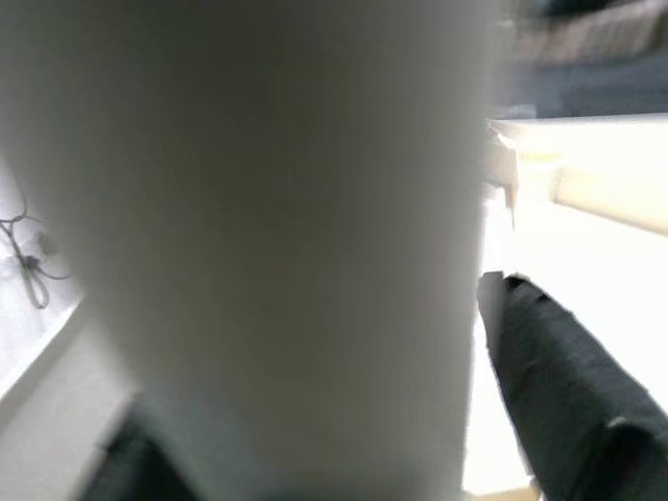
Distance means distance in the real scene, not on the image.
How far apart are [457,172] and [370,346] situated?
31 millimetres

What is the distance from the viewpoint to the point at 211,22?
0.138 ft

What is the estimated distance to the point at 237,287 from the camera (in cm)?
5.7

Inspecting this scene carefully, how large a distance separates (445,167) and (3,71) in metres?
0.058

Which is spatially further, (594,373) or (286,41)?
(594,373)

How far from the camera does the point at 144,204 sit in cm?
5.2

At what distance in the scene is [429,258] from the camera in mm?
67

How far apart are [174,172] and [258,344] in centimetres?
2.8

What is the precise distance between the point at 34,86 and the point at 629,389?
3.54 inches

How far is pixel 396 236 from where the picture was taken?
6.6cm

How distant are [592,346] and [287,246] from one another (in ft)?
0.180

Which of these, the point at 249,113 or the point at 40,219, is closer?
the point at 249,113

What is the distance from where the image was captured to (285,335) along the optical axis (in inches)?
2.40

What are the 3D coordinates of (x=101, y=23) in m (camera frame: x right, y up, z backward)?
(-0.024, 0.023, -0.043)

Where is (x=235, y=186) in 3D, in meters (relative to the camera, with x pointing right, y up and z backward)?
(-0.012, 0.007, -0.050)

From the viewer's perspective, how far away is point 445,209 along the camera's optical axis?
69 millimetres

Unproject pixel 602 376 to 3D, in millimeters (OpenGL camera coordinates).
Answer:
(42, -21, -65)

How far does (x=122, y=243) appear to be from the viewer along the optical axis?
56mm

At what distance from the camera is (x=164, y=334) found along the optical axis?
63 mm

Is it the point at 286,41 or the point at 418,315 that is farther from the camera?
the point at 418,315
